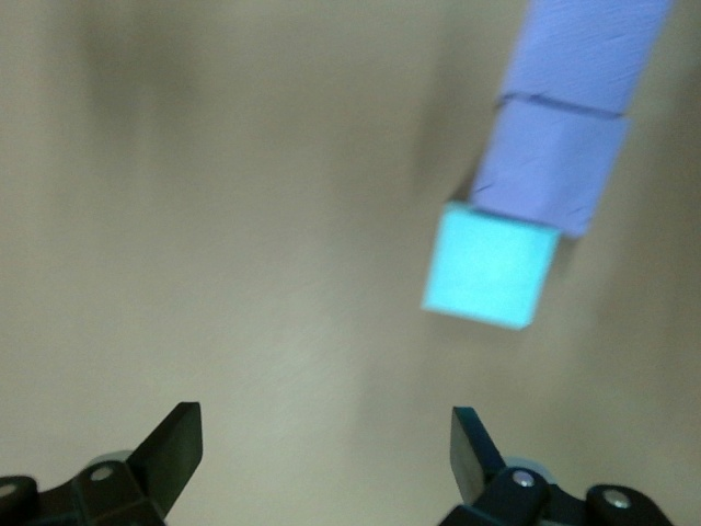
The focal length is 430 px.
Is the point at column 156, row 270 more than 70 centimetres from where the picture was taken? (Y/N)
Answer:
N.
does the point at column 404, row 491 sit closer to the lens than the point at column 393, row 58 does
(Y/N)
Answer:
N.
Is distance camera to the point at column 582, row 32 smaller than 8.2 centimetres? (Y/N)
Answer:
N.
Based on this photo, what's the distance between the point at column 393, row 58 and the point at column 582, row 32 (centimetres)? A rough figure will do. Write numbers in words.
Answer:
Eleven centimetres.
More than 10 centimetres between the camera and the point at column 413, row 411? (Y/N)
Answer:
Y.
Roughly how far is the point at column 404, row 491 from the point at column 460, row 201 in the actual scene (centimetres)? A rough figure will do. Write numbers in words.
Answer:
Twenty-five centimetres.
